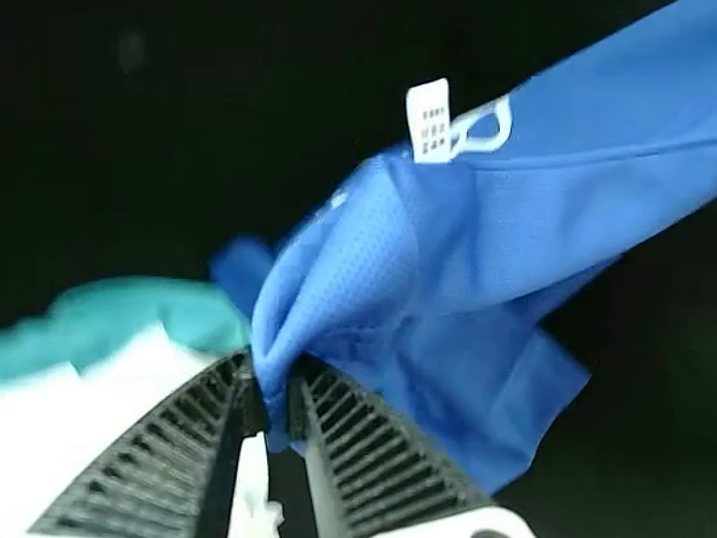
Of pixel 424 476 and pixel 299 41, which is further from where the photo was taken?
pixel 299 41

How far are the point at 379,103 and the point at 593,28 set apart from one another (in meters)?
0.109

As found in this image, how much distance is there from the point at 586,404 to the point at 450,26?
0.201 metres

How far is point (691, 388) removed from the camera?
0.285 metres

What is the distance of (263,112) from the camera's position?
0.322m

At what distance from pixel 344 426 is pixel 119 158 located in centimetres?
26.1

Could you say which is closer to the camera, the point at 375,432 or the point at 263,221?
the point at 375,432

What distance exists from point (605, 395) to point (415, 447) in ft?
0.741

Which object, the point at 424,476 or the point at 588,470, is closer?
the point at 424,476

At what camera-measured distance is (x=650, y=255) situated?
0.948 ft

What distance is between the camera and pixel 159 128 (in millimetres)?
319

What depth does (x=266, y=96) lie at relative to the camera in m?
0.322

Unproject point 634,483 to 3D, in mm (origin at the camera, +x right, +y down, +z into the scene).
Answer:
(132, 103, 286)

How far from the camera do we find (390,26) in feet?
1.028

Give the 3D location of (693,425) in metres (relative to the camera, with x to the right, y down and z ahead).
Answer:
(0.158, 0.074, 0.284)

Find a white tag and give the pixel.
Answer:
[428,120]

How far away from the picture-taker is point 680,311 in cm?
28.7

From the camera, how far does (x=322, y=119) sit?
31.9cm
